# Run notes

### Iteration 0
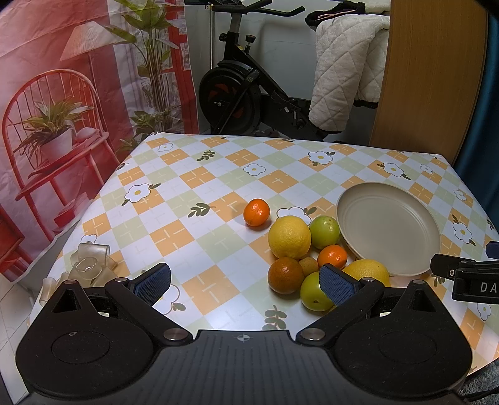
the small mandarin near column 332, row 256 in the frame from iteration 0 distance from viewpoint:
28 cm

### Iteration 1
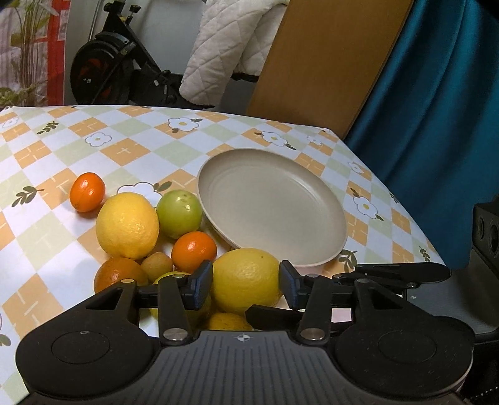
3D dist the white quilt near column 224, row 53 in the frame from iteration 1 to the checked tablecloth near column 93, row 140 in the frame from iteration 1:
56 cm
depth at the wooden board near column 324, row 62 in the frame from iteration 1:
52 cm
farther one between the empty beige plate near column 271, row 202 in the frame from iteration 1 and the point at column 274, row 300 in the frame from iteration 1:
The empty beige plate near column 271, row 202 in the frame from iteration 1
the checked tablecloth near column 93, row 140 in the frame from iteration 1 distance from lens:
29 cm
